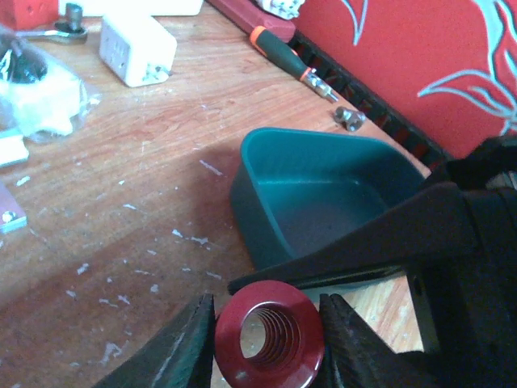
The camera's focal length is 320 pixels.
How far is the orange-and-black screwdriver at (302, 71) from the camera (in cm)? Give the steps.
Actual size: about 18.8 cm
Opposite edges: (252, 31), (337, 99)
Size in the image = sqrt((337 - 252)^2 + (99 - 31)^2) = 109 px
Distance from the camera = focal length * actual size / size in the image = 320 * 18.8 / 109 = 55.2 cm
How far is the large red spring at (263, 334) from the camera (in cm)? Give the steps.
Actual size: about 2.8 cm
Opposite edges: (216, 334), (322, 334)
Size in the image = 322 - 216 = 106 px
Distance from the camera = focal length * actual size / size in the image = 320 * 2.8 / 106 = 8.5 cm
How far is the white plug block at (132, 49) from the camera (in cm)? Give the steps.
Actual size: about 7.8 cm
Opposite edges: (100, 43), (173, 57)
Size in the image = sqrt((173 - 100)^2 + (57 - 43)^2) = 74 px
Distance from the camera = focal length * actual size / size in the image = 320 * 7.8 / 74 = 33.7 cm
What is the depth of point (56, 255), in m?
0.211
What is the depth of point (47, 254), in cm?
20.9
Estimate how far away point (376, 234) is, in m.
0.092
